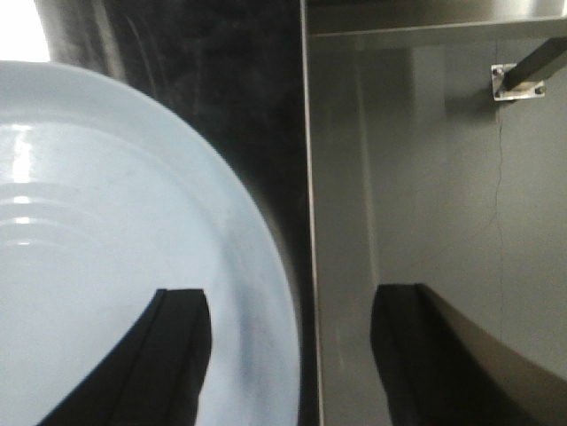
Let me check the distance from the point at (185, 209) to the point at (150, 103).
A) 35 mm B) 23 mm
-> A) 35 mm
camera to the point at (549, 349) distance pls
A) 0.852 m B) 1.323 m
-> A) 0.852 m
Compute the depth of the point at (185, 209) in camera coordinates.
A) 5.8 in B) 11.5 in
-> A) 5.8 in
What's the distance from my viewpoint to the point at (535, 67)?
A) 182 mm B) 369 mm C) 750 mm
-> C) 750 mm
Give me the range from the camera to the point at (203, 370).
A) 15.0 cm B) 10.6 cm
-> B) 10.6 cm
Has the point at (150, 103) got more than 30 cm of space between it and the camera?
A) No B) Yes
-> A) No
